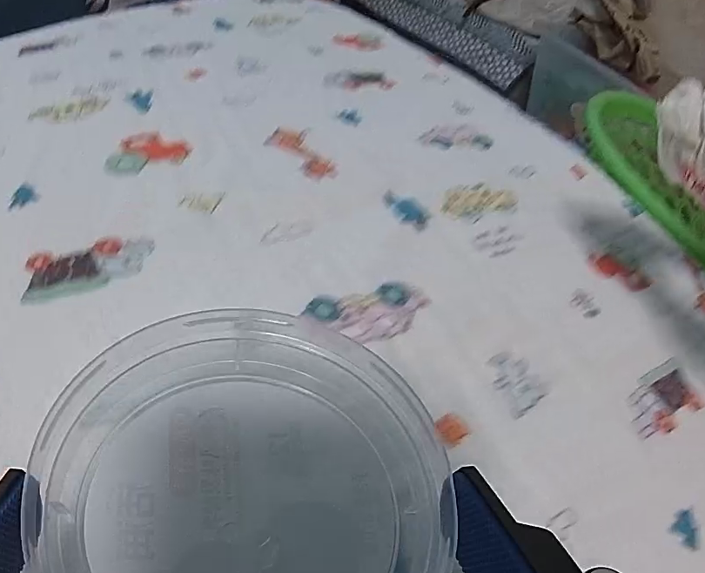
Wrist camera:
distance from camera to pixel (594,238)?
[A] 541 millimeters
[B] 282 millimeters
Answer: B
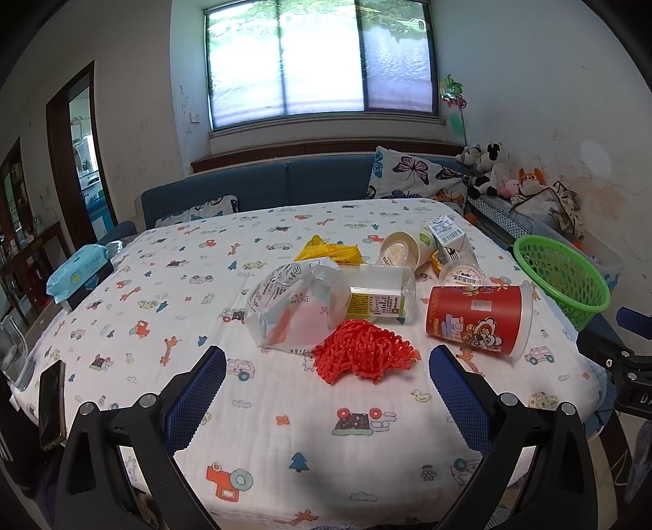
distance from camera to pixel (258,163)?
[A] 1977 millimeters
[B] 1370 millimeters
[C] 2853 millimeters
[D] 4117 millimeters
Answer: B
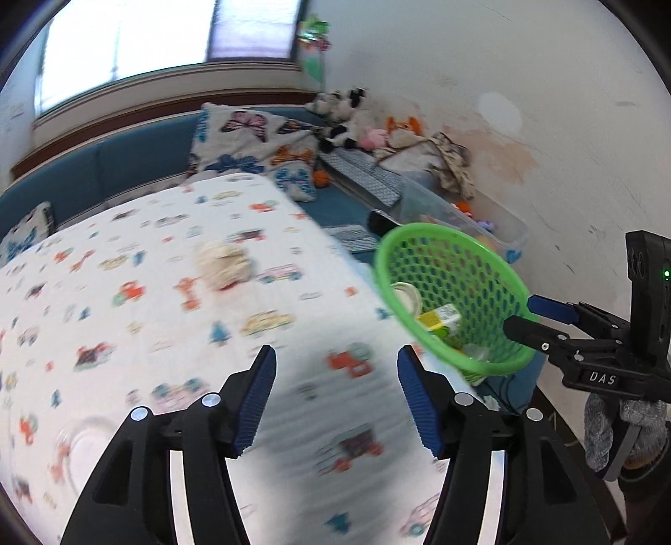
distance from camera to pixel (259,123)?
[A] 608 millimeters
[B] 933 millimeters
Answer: B
